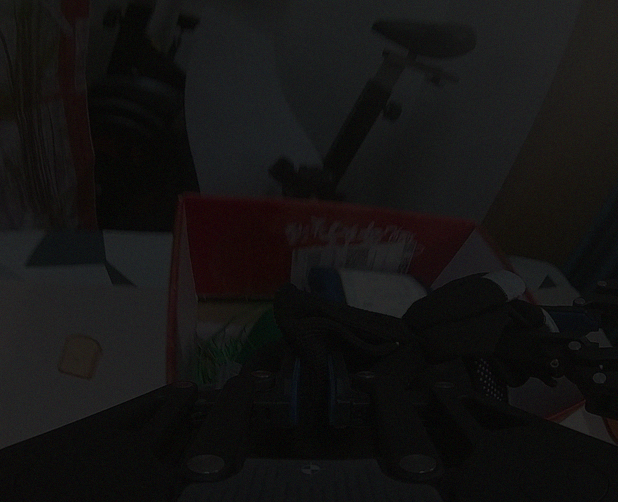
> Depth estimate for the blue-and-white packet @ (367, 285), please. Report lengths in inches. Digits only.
13.0
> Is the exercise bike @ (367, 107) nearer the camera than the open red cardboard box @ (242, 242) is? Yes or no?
no
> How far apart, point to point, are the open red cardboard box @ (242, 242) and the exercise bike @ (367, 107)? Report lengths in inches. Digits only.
24.9
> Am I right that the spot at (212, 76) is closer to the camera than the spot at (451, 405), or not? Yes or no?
no
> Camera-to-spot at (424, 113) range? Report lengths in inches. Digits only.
40.9
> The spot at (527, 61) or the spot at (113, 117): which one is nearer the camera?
spot at (527, 61)
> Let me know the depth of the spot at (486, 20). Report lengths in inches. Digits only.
28.6
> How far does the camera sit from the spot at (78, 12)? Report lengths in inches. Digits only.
16.9
